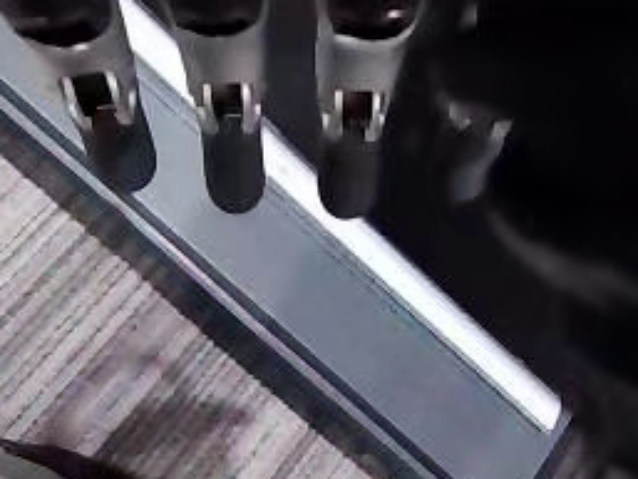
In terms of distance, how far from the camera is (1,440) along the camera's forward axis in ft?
1.707

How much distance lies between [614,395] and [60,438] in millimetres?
524

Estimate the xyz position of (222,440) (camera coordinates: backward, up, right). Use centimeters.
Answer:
(-56.2, -15.4, -7.4)

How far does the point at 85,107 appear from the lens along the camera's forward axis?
154mm

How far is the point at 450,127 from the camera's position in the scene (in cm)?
16.8

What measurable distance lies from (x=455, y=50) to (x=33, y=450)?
53.0cm

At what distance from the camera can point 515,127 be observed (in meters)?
0.076

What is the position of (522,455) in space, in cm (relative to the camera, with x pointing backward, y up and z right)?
(-48.1, -14.2, 13.5)

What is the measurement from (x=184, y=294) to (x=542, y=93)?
1.774 ft

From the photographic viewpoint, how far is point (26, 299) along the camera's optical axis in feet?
1.829

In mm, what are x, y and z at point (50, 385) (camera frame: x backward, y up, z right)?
(-543, -107, -196)

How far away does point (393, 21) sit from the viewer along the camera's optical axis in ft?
0.459

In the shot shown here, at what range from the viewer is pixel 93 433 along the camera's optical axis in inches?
21.27

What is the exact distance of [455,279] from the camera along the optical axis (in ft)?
1.620

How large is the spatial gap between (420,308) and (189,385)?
19.7 cm

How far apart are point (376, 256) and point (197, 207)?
115 mm

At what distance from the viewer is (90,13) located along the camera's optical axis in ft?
0.402
